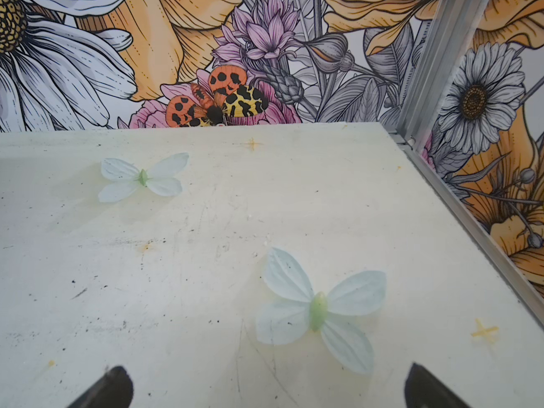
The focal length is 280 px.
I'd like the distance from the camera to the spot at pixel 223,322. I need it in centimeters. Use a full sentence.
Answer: The distance from the camera to the spot at pixel 223,322 is 20 cm.
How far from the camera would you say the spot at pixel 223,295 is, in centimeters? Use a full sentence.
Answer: The depth of the spot at pixel 223,295 is 22 cm.
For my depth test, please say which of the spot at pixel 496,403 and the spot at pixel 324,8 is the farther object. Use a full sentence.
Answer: Comparing how far the spot at pixel 496,403 and the spot at pixel 324,8 are from the camera, the farther is the spot at pixel 324,8.
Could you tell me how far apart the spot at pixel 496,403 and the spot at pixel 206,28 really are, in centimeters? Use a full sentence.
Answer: The spot at pixel 206,28 lies at a distance from the spot at pixel 496,403 of about 44 cm.
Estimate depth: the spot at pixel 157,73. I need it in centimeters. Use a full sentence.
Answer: The distance between the lens and the spot at pixel 157,73 is 39 cm.
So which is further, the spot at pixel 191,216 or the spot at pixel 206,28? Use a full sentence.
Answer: Given the spot at pixel 191,216 and the spot at pixel 206,28, the farther one from the lens is the spot at pixel 206,28.
